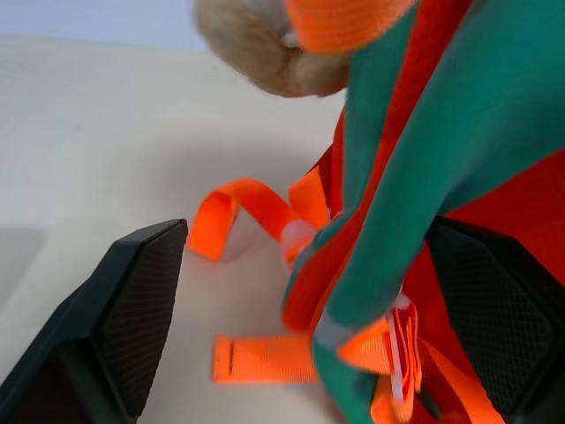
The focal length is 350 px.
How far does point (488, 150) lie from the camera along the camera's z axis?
0.081 meters

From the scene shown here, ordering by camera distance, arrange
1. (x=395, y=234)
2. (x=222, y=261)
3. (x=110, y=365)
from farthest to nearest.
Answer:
1. (x=222, y=261)
2. (x=395, y=234)
3. (x=110, y=365)

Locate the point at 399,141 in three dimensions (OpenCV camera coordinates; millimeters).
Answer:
(28, -16, 80)

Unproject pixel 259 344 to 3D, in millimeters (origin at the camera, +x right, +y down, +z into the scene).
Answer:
(-10, 72, 188)

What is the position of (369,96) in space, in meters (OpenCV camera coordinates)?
(0.025, -0.031, 0.095)

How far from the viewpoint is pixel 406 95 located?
8.5 centimetres

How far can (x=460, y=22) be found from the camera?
0.073m

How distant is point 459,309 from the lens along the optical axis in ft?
0.272

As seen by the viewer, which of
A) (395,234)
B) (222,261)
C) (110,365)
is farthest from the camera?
(222,261)

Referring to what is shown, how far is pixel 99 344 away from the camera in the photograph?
0.056 metres

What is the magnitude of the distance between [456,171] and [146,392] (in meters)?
0.084

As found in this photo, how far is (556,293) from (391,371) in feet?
0.197

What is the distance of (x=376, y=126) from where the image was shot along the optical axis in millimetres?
96

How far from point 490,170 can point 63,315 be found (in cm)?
9.9

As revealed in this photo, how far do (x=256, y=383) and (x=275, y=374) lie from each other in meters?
0.011

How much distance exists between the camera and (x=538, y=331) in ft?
0.199

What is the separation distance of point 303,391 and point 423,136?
0.146 meters

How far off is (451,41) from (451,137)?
0.069 ft

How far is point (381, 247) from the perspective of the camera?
85mm

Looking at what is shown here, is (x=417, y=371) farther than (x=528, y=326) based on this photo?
Yes

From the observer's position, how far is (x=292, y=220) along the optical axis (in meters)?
0.214
